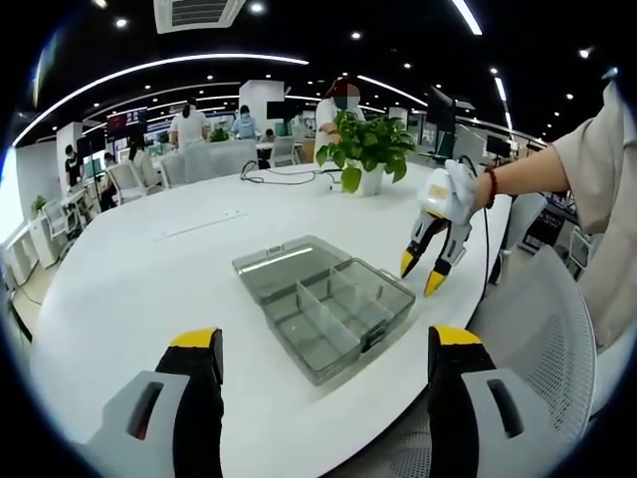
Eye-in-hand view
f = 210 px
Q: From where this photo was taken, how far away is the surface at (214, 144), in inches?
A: About 39.5 in.
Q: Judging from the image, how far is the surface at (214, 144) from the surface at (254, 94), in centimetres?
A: I'd say 498.7 cm.
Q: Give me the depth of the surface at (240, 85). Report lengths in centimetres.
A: Maybe 448.3 cm.
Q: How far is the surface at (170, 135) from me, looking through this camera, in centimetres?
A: 172.3 cm or so.
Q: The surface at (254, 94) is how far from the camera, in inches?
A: 176.3 in or so.
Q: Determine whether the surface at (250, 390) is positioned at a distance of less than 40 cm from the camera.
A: yes
